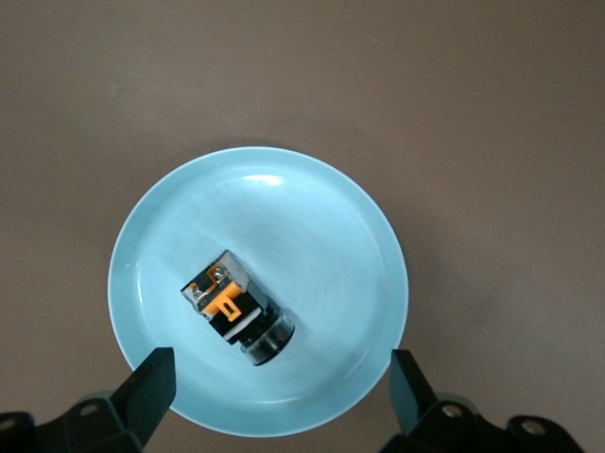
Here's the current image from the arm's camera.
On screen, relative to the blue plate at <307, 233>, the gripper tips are lower.
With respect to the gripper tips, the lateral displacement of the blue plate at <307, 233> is 0.012 m to the right.
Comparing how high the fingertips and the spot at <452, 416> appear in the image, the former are higher.
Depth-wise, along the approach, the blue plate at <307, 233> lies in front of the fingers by 0.077 m.
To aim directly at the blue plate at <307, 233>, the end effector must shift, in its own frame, up.
